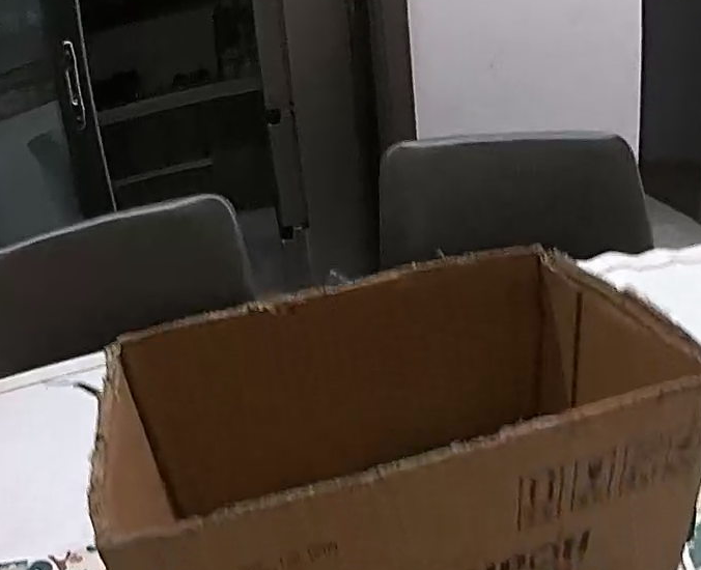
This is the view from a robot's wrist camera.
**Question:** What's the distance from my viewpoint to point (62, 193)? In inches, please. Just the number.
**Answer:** 57.5

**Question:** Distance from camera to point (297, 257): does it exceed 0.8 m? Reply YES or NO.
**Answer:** YES

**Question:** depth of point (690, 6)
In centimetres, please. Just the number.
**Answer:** 265.7

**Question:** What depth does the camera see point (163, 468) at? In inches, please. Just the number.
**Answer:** 12.4

